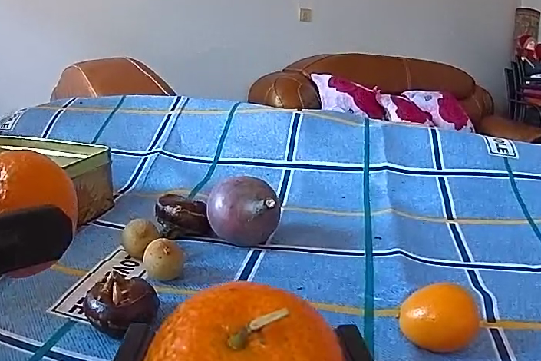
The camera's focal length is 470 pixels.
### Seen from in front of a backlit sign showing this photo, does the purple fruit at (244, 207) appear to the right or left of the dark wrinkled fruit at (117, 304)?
Right.

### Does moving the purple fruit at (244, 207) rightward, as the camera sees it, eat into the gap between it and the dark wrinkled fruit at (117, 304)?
No.

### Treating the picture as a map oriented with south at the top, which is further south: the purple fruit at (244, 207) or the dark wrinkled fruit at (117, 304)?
The purple fruit.

